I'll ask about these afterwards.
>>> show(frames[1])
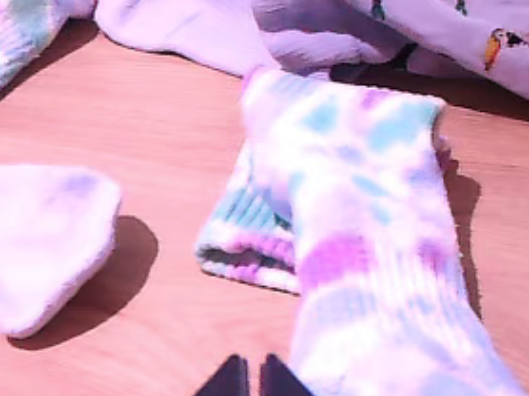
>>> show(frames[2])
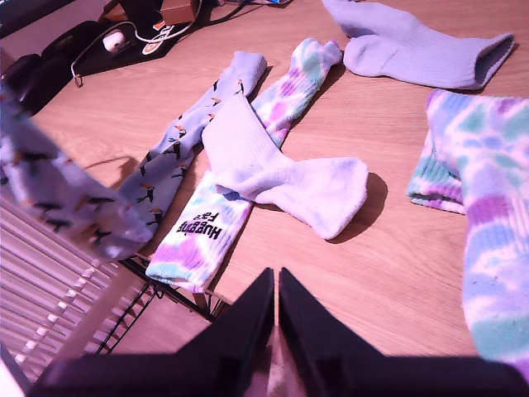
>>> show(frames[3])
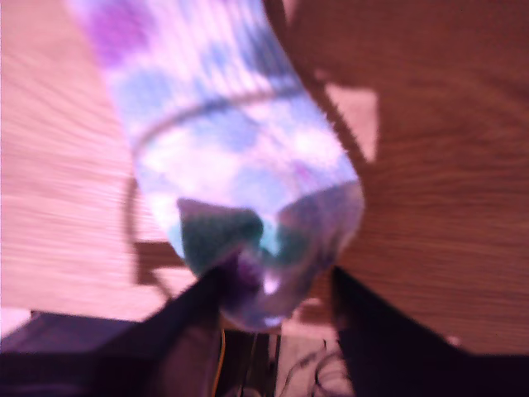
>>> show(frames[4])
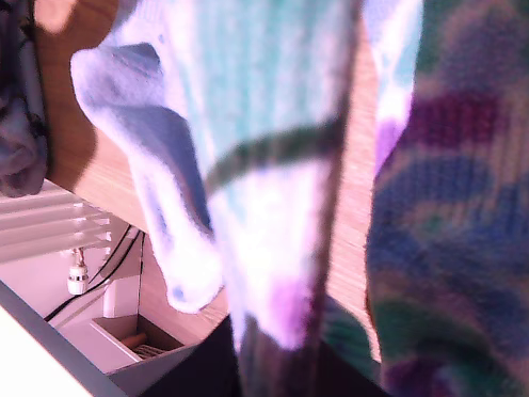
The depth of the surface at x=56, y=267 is 136.6 cm.
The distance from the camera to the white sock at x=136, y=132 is 21.7 cm.
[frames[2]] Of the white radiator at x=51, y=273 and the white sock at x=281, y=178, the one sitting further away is the white radiator.
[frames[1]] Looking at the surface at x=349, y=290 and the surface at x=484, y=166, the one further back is the surface at x=484, y=166.
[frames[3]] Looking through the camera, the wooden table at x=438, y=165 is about 13.9 cm away.
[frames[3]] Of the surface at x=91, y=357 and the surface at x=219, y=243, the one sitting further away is the surface at x=219, y=243.
